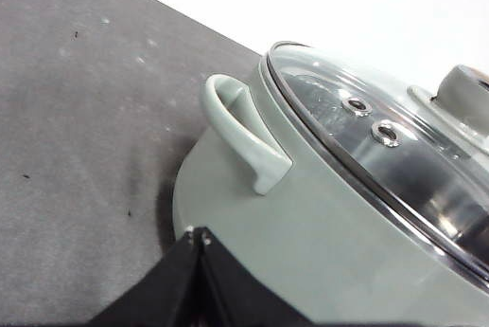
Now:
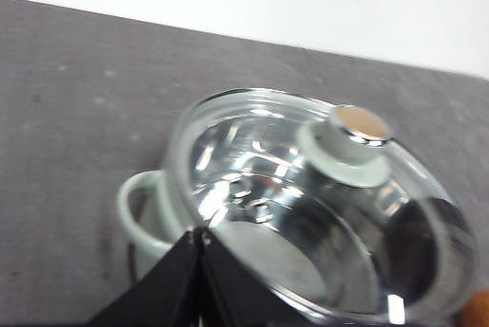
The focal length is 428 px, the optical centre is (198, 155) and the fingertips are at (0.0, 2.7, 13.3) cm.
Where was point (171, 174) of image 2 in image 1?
[257, 93]
